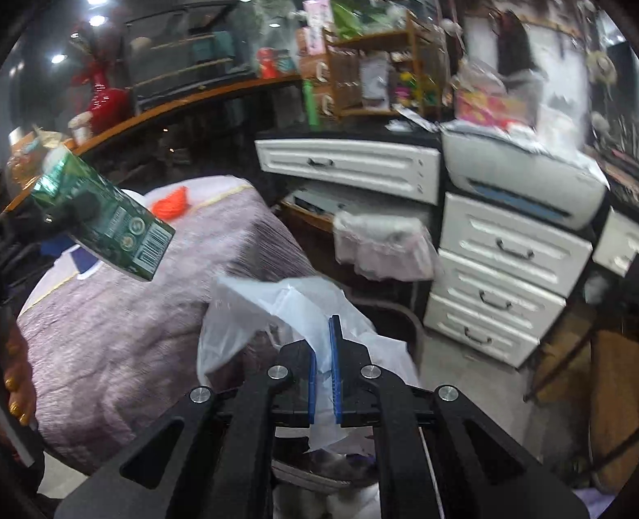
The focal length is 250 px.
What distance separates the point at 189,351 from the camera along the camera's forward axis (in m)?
0.21

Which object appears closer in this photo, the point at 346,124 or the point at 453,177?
the point at 453,177

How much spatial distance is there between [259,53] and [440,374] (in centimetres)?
153.6

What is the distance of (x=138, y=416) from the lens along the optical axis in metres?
0.15

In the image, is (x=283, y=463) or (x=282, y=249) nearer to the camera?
(x=283, y=463)

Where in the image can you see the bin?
(321, 473)

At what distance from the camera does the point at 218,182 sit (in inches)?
22.02

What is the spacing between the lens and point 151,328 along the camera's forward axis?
0.21 metres

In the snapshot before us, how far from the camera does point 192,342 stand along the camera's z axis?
0.21 metres

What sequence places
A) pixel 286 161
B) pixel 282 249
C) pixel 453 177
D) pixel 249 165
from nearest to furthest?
pixel 282 249 < pixel 453 177 < pixel 286 161 < pixel 249 165

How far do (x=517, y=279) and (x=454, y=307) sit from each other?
9.67 inches

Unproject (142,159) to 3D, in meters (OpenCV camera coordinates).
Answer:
(-1.471, -0.830, 1.573)

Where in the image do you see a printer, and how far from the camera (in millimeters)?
(525, 180), 365 millimeters

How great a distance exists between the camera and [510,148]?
0.35 meters

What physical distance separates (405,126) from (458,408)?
731 millimetres

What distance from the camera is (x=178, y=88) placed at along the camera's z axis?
721mm

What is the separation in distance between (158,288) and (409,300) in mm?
924

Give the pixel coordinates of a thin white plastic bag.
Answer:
(281,319)

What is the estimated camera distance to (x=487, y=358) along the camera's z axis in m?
0.74

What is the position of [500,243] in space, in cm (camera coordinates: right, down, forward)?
(45.6, -4.1, 51.2)
